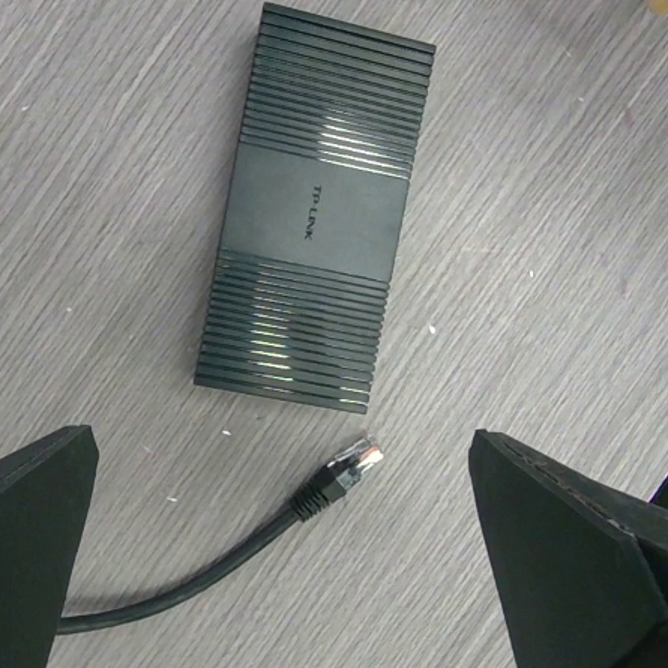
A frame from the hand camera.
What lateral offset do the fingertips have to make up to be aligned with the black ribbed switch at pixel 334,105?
1.9 cm right
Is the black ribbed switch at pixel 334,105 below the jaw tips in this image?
Nope
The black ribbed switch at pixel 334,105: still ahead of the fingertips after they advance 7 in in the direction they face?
Nope
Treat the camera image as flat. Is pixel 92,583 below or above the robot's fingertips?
Below
